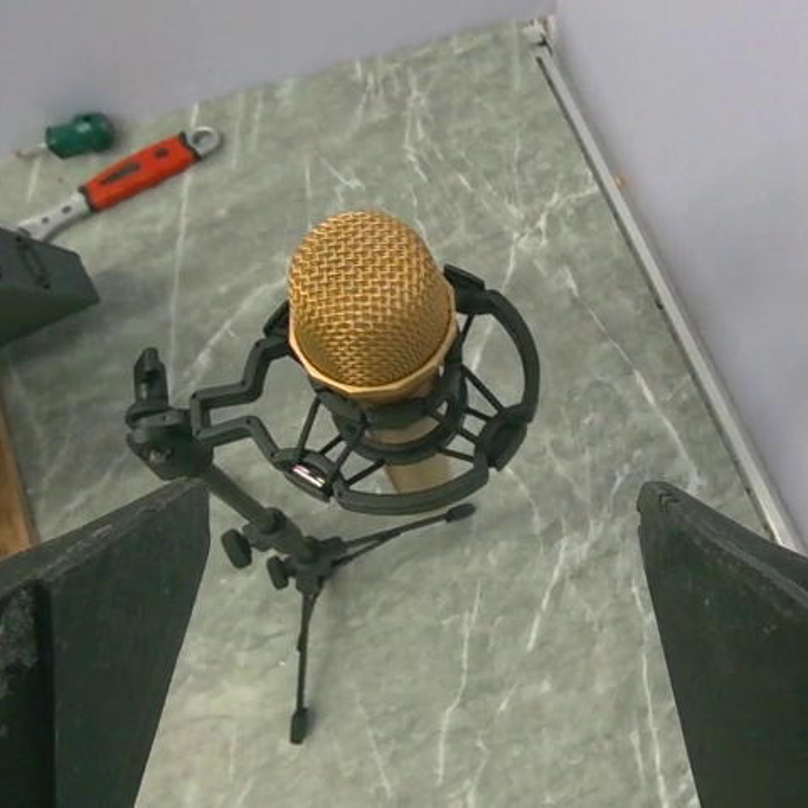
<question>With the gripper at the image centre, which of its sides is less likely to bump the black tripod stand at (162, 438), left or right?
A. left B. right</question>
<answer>B</answer>
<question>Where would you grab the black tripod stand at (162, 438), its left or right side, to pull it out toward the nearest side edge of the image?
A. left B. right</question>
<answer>A</answer>
